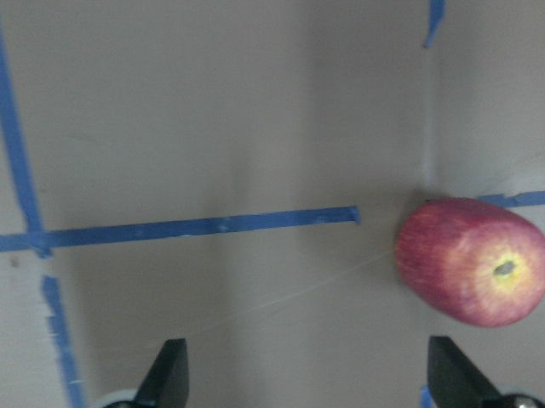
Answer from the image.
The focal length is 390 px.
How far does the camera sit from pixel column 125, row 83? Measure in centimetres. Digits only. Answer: 21.3
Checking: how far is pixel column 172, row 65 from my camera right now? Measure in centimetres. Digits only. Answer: 21.5
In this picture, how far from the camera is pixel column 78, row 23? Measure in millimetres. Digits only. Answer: 202
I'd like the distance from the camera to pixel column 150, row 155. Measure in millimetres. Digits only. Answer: 223
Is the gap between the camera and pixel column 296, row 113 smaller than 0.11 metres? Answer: no
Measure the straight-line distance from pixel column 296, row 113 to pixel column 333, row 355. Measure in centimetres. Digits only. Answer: 16.5
